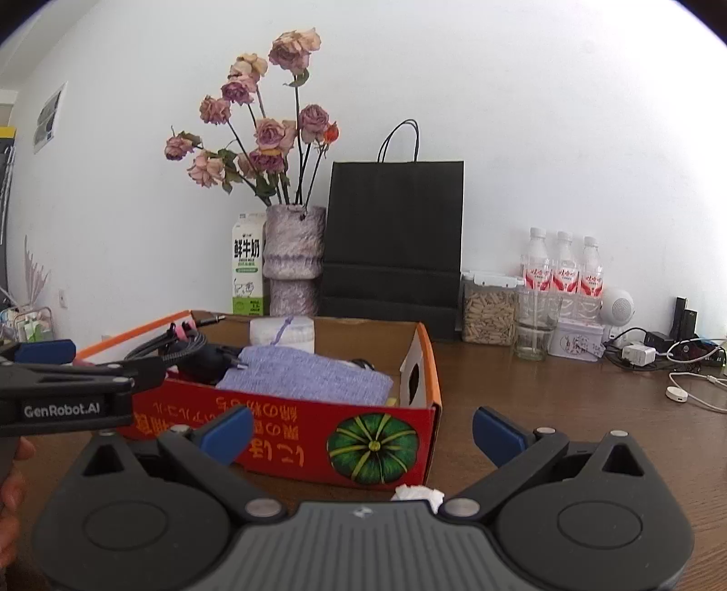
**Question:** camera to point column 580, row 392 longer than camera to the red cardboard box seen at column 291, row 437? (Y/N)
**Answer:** Y

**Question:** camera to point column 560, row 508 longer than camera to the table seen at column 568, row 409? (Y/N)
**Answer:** N

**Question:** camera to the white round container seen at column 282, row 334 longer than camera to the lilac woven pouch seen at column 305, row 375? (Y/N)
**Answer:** Y

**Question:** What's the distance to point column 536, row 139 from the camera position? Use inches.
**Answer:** About 22.5 inches

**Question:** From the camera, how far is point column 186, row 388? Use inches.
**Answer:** About 8.5 inches

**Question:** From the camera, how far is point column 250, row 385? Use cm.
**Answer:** About 26.5 centimetres

